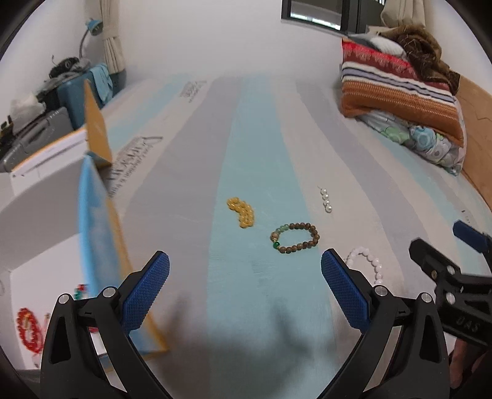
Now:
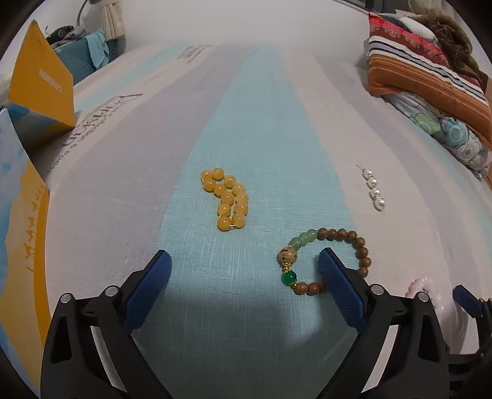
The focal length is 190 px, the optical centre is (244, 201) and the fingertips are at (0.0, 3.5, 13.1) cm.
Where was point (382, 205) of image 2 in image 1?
[330, 209]
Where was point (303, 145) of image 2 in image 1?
[283, 177]
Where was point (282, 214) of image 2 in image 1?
[272, 218]
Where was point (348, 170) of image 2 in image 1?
[312, 190]
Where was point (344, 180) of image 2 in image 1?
[308, 197]
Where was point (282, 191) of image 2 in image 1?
[271, 206]
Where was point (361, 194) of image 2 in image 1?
[318, 204]
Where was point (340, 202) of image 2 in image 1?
[304, 210]
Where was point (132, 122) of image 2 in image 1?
[167, 165]
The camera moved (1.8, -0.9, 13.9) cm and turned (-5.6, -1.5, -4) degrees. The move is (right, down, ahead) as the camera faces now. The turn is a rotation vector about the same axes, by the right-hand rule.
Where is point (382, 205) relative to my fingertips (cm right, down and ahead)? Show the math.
Match in image 1: (330, 209)
Lens distortion: too large to triangulate
Depth ≈ 14.5 cm
Right of the camera ≈ 13.1 cm
Down from the camera ≈ 0.4 cm
From the fingertips = (right, down, depth) - fingertips = (13.1, 0.4, 14.5) - (0.0, 3.5, 13.1) = (13.1, -3.1, 1.4) cm
Would the fingertips close on that exact spot? no
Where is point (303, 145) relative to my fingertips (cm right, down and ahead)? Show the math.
Match in image 1: (283, 177)
Lens distortion: too large to triangulate
Depth ≈ 20.4 cm
Right of the camera ≈ 6.9 cm
Down from the camera ≈ -6.4 cm
From the fingertips = (right, down, depth) - fingertips = (6.9, -6.4, 20.4) - (0.0, 3.5, 13.1) = (6.9, -9.9, 7.3) cm
Would the fingertips close on that exact spot? no
